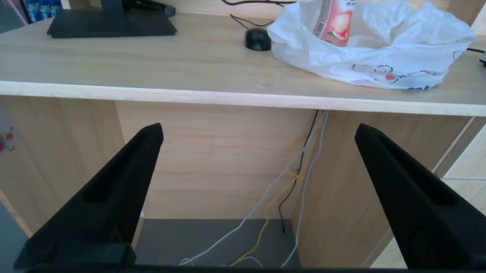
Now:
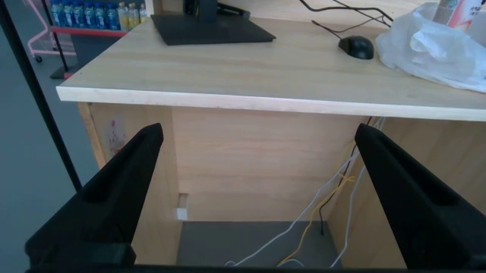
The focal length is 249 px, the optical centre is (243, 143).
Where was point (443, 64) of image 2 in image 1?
[303, 54]
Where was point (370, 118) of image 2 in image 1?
[317, 112]
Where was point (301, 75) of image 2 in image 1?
[165, 66]
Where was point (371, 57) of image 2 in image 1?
[268, 49]
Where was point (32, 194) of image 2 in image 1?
hidden
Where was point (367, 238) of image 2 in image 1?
[317, 236]
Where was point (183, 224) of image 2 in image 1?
[144, 221]
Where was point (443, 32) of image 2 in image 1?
[296, 21]
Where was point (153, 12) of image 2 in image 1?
[69, 7]
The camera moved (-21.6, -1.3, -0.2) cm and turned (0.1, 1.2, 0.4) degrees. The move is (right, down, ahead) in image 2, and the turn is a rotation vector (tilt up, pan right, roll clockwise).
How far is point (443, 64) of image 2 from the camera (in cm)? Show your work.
Same point in image 1: (303, 54)
Lens distortion: small
With the camera's turn undone = (303, 54) rotated by (-0.1, -1.2, -0.4) degrees = (297, 55)
Parallax in x = 297 − 443 = -146 px
Pixels from centre = 297 − 243 = 54 px
Depth = (focal length × move right − pixels from centre × move ahead) ÷ parallax = (249 × (-21.6) − 54 × (-0.2)) ÷ (-146) = (-5378.4 − (-10.8)) ÷ (-146) = -5367.6 ÷ (-146) = 36.8 cm
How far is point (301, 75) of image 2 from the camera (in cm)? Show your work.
Same point in image 1: (165, 66)
Lens distortion: small
With the camera's turn undone = (165, 66) rotated by (-0.1, -1.2, -0.4) degrees = (159, 67)
Parallax in x = 159 − 301 = -142 px
Pixels from centre = 159 − 243 = -84 px
Depth = (focal length × move right − pixels from centre × move ahead) ÷ parallax = (249 × (-21.6) − (-84) × (-0.2)) ÷ (-142) = (-5378.4 − 16.8) ÷ (-142) = -5395.2 ÷ (-142) = 38.0 cm
